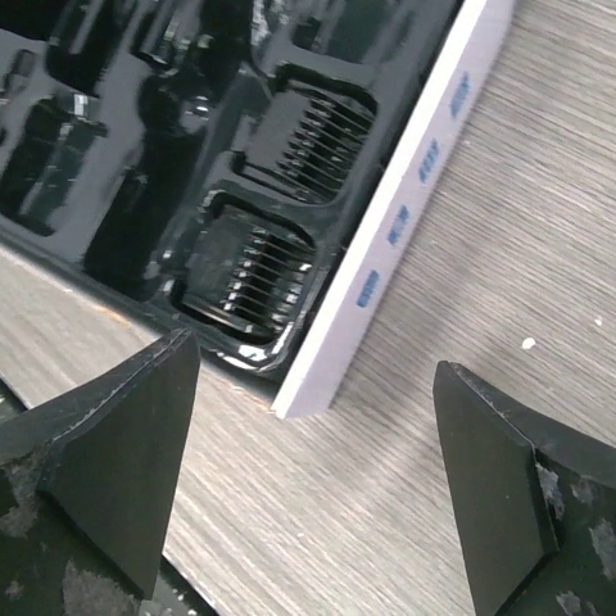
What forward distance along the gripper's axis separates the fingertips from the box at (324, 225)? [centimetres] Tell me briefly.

About 8.0cm along the axis.

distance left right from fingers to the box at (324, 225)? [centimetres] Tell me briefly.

My estimate is 0.5cm to the right.

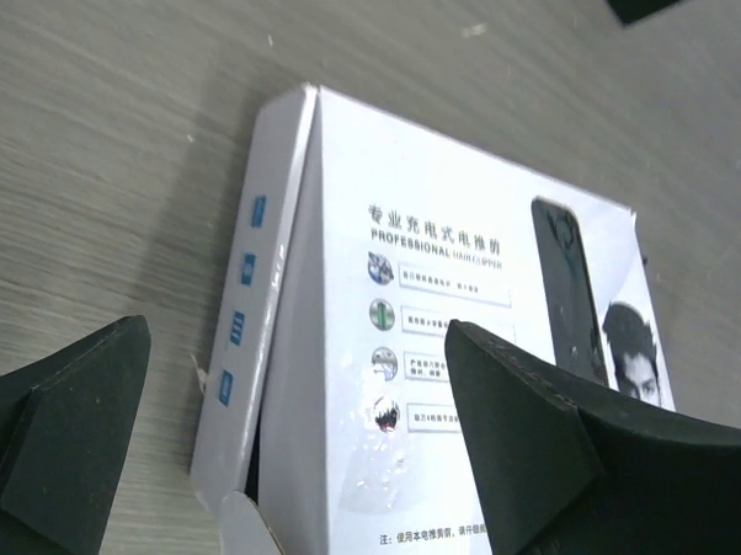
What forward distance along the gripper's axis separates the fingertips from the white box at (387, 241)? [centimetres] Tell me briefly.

About 7.5cm along the axis.

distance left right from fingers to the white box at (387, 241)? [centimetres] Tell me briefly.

My estimate is 3.9cm to the right.

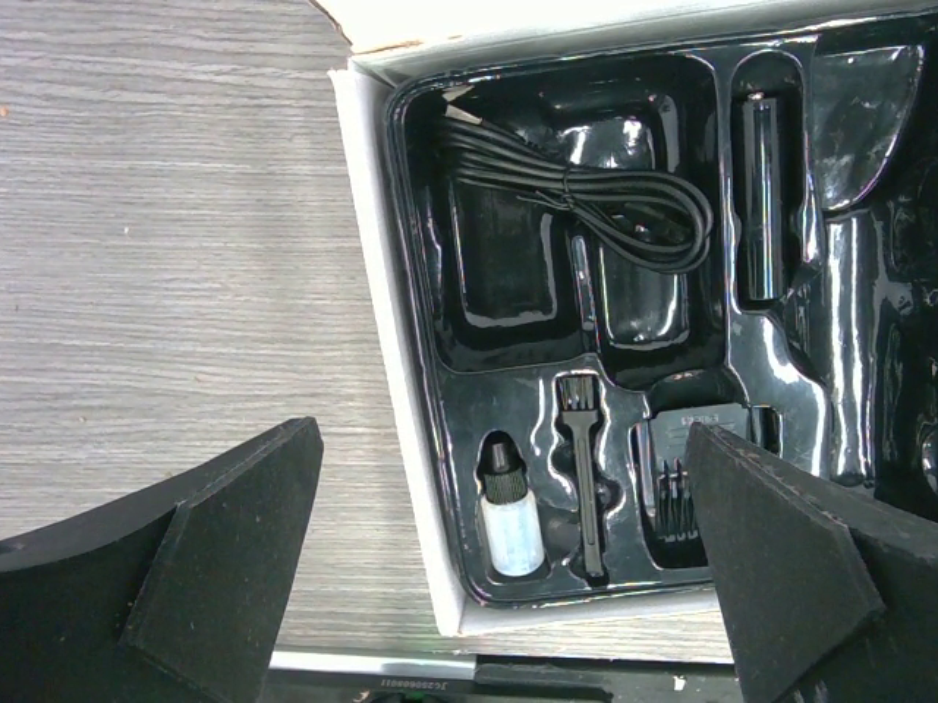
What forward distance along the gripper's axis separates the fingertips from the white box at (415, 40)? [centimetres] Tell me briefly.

About 10.8cm along the axis.

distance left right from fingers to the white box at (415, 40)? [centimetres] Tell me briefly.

My estimate is 2.5cm to the left.

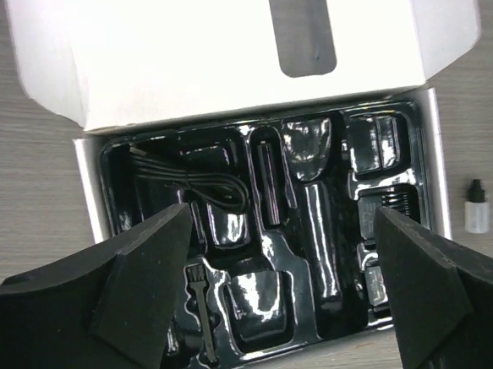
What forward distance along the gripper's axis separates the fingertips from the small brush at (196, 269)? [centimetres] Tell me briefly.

About 3.7cm along the axis.

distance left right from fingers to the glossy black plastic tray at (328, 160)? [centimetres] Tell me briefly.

My estimate is 3.7cm to the right.

